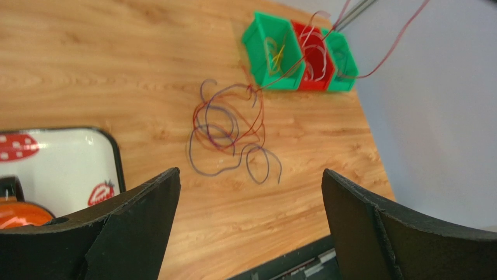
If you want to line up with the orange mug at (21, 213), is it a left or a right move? left
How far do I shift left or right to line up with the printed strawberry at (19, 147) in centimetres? 32.2 cm left
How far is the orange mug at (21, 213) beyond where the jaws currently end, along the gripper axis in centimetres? 3.5 cm
